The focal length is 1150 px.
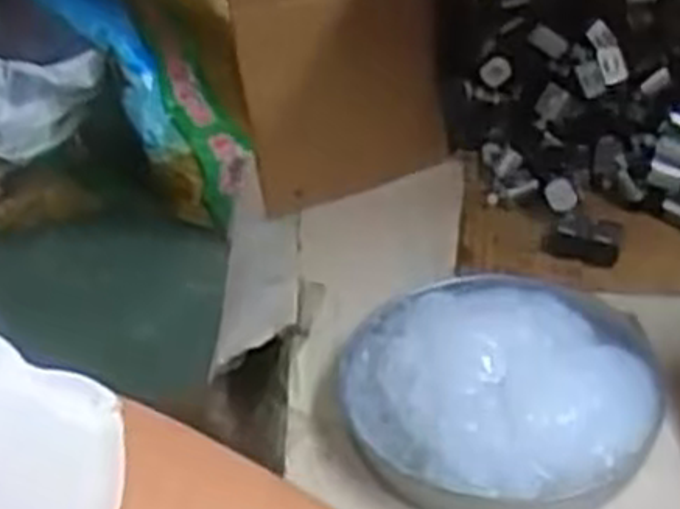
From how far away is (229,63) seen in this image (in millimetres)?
1798

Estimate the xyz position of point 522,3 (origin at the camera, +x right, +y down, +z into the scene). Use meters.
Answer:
(0.113, -0.156, 0.701)

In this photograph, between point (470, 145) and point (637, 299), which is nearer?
point (637, 299)

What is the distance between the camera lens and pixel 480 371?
526 millimetres

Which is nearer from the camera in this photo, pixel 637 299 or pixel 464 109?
pixel 637 299

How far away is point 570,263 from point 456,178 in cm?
10.6

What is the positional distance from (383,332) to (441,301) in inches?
1.30

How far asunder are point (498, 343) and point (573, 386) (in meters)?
0.044

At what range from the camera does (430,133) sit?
71.5 cm

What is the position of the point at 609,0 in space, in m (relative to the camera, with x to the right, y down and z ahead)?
(0.160, -0.151, 0.664)

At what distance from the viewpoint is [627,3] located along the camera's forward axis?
25.98 inches

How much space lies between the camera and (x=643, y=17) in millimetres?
664

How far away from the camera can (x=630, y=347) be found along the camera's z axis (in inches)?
21.68

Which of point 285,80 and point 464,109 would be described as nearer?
point 285,80

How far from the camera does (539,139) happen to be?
2.196 ft

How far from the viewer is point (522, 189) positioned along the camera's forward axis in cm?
65.7

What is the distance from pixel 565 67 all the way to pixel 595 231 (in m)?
0.116

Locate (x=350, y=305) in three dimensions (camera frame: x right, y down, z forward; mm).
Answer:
(6, 26, 598)

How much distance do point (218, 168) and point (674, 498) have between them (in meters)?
1.419

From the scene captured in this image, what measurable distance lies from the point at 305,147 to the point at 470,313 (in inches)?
9.31

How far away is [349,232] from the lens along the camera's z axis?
0.659 m
